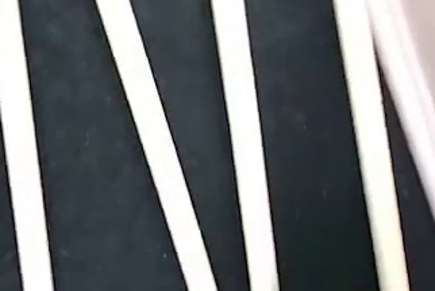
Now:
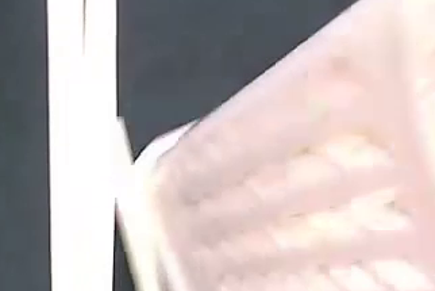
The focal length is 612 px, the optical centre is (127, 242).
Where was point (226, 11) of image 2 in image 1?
out of view
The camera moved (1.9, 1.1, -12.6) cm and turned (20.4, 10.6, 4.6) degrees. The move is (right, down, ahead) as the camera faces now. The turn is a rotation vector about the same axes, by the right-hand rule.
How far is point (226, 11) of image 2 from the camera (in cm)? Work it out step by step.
Match in image 1: out of view, so can't triangulate
Depth by eye ≈ 28.4 cm
